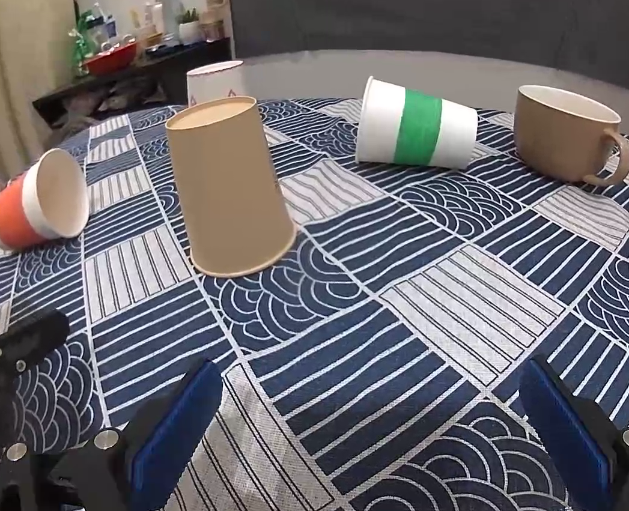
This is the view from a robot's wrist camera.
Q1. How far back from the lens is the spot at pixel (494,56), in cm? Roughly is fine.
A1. 77

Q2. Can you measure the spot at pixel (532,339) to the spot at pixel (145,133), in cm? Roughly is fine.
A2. 51

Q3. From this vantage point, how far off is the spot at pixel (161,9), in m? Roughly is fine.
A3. 0.91

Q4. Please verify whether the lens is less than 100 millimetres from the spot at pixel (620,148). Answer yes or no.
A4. No.

